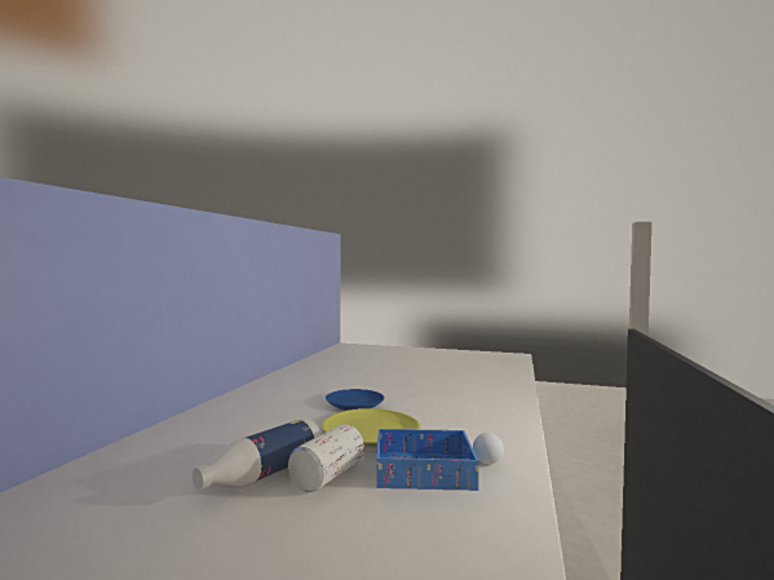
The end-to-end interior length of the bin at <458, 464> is 0.142 meters.
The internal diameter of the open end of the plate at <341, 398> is 0.133 meters.
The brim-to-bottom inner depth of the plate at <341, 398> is 0.014 meters.
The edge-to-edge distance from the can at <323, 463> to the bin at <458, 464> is 0.021 meters.
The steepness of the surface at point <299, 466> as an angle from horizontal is 90 deg.
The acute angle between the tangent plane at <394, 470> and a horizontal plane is 90 deg.
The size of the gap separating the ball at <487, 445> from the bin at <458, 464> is 0.010 meters.
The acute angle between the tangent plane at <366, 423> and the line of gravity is 89 deg.
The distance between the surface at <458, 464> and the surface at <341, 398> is 0.492 meters.
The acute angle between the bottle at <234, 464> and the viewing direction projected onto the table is 38 deg.
